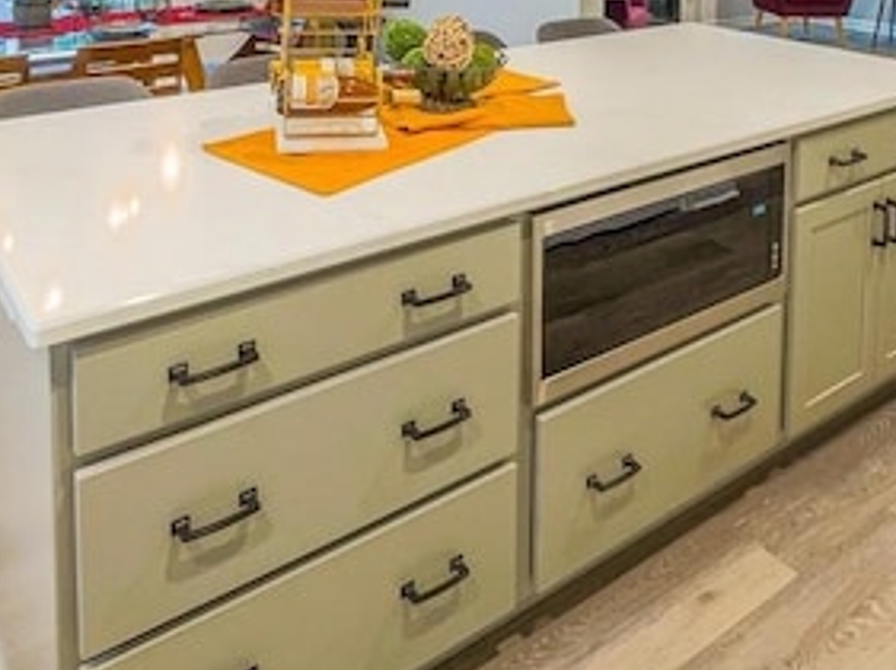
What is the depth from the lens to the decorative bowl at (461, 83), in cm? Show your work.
Edge pixels: (413, 85), (503, 66)
Actual size parallel to the image plane ≈ 19.0 cm
Apparent size = √((503 - 413)² + (85 - 66)²) = 92 px
Focal length ≈ 1180 px
Depth = focal length · actual size / apparent size = 1180 · 19.0 / 92 = 243.7 cm
